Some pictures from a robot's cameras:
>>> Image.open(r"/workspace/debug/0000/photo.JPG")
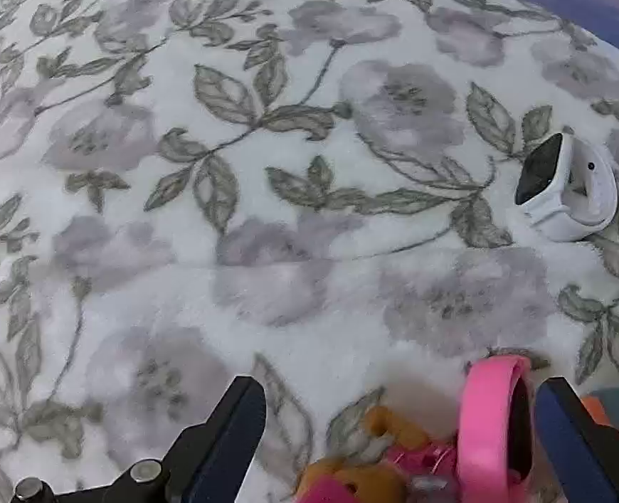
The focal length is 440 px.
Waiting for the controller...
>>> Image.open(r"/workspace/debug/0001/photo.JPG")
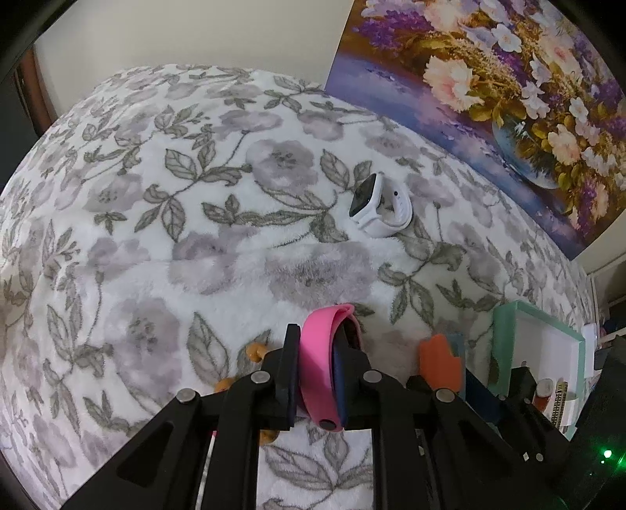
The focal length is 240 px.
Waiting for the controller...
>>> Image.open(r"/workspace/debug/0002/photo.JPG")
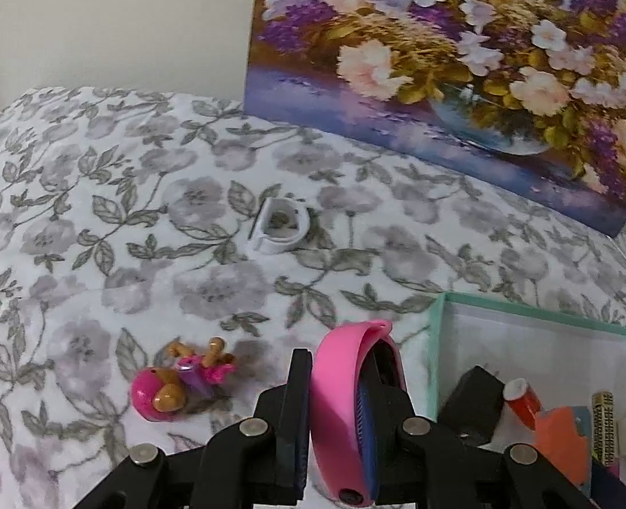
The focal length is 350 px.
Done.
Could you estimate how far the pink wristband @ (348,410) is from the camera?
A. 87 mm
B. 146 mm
A.

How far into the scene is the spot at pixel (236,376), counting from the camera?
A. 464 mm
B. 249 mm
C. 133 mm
B.

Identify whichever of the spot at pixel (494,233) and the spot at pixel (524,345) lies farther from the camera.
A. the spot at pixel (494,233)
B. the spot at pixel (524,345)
A.

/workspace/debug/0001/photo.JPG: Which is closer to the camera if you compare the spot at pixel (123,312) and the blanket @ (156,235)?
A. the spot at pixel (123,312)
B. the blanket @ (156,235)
A.

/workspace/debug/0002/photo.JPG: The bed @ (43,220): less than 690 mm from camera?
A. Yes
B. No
A.

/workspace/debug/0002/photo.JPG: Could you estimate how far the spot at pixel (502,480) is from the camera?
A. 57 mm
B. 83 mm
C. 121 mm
A.

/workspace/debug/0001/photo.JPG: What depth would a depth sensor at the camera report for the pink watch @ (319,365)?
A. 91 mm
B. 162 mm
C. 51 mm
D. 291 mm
A.

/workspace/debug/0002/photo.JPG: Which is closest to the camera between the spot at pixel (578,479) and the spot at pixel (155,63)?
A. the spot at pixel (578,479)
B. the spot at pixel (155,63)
A.

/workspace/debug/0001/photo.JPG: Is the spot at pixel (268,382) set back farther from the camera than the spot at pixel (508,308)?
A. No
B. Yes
A.

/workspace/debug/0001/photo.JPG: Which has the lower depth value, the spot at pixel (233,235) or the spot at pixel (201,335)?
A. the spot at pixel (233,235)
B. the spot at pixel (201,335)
B.

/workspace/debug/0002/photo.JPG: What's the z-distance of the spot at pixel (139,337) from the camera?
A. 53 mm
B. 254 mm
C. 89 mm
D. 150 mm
B.

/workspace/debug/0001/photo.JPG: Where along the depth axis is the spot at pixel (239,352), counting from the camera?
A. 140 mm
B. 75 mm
A.

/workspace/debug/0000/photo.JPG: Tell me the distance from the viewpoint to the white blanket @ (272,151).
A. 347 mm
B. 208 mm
B.

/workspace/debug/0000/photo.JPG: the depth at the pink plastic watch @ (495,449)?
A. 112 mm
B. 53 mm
A.

